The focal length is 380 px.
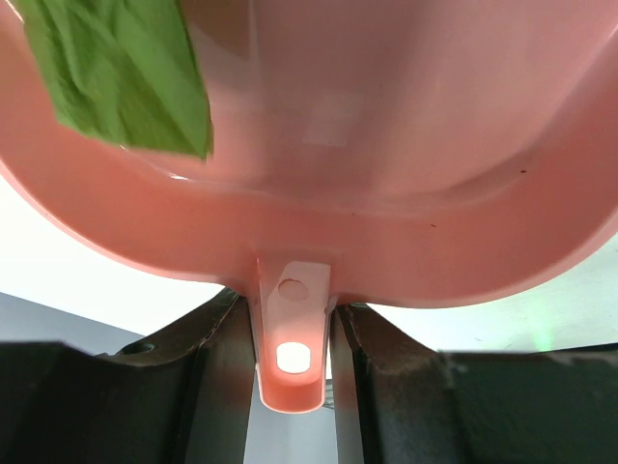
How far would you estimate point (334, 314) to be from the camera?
10.4 centimetres

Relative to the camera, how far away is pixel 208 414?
0.221 feet

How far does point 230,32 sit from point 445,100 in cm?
5.3

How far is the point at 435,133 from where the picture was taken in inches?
3.88

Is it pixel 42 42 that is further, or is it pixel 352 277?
pixel 352 277

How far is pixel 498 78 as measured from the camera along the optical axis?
0.09 meters

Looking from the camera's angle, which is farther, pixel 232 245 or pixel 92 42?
pixel 232 245

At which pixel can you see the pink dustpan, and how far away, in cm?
(386, 145), 10.3 cm

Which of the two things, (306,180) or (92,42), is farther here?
(306,180)

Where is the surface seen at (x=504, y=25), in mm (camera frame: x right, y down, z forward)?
(40, -43, 77)

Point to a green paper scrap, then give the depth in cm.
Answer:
[126, 77], 8.4 cm

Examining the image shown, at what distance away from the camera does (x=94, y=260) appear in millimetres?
202

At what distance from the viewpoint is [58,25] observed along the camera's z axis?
0.258 feet

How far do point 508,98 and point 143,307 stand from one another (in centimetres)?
24.8

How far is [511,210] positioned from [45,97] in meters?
0.12

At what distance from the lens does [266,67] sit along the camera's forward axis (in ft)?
0.30

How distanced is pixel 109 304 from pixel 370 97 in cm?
24.4

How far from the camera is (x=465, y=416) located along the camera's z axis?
0.03 metres

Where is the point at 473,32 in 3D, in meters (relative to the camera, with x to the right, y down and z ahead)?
(0.035, -0.043, 0.079)
